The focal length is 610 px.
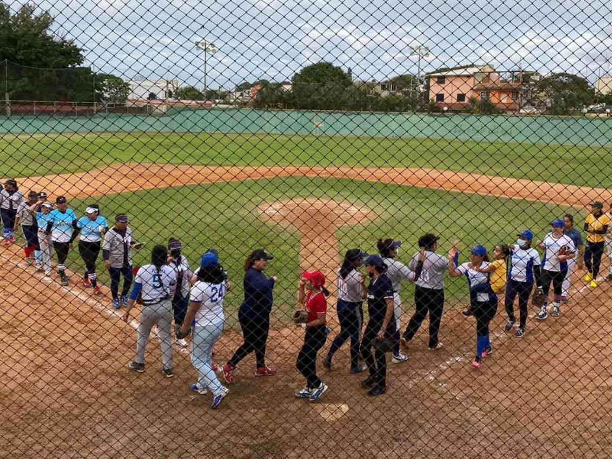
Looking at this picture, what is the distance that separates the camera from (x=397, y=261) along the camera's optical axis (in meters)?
9.13

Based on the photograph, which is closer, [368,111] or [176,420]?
[368,111]

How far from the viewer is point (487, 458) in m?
6.34

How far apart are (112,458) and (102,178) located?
21.2 meters

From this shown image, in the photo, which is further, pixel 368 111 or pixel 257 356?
pixel 257 356

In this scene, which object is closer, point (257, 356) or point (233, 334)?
point (257, 356)

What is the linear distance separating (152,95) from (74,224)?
773 cm

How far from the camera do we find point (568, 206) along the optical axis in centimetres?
1999

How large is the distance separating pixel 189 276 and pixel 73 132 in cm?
286

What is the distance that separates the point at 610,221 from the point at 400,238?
506 centimetres

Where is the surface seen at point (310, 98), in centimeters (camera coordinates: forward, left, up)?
(537, -4, 116)

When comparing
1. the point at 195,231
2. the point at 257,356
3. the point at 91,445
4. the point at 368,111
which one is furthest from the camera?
the point at 195,231

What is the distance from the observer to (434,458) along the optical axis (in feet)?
20.8

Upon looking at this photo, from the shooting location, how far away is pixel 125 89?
5339mm

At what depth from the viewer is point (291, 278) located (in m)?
12.7

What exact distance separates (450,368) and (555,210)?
12.5m

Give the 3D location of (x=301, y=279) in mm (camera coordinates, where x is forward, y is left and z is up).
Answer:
(8258, 67, -679)

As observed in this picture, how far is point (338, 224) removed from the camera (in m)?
17.3

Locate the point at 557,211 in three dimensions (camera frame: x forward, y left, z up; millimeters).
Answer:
(19168, -7966, 567)

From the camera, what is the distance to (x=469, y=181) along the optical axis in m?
25.8

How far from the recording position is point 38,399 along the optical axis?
24.8 feet

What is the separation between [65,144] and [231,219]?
649 inches

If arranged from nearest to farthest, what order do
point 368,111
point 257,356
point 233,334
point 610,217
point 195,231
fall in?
point 368,111, point 257,356, point 233,334, point 610,217, point 195,231
